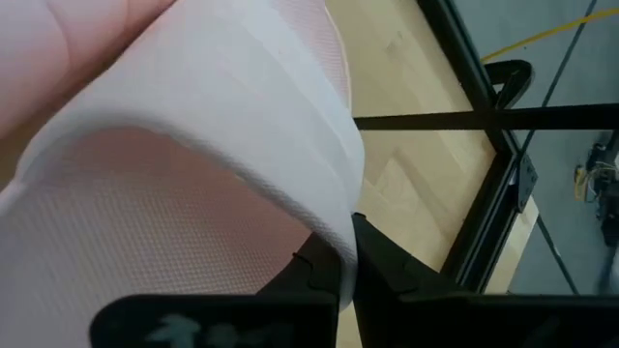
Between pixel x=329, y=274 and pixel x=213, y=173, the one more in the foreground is pixel x=329, y=274.
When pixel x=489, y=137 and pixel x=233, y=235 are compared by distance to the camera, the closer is pixel x=233, y=235.
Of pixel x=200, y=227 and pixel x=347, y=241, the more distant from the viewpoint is pixel x=200, y=227.
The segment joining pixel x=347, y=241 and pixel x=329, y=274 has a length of 2.1 cm.
